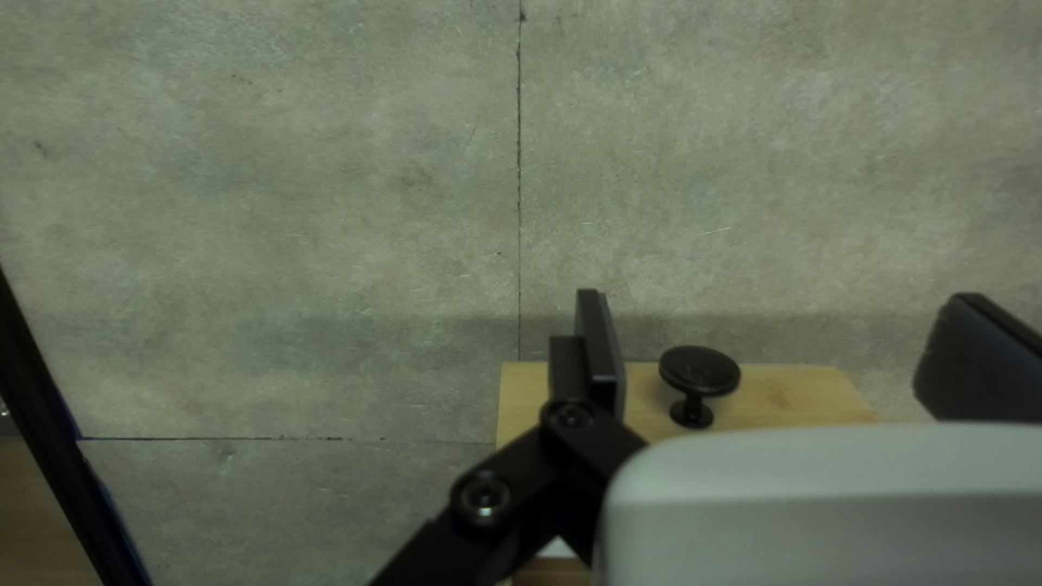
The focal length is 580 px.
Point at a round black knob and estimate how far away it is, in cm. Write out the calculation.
Position in the image: (700, 371)
Endpoints: (659, 359), (712, 396)
Apparent size = sqrt((712 - 659)**2 + (396 - 359)**2) = 65 px
Physical size ~ 2.4 cm
Depth = focal length * physical size / apparent size = 580 * 2.4 / 65 = 21.4 cm
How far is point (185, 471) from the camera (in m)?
0.423
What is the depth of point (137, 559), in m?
0.471
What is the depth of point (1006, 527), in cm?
6.7
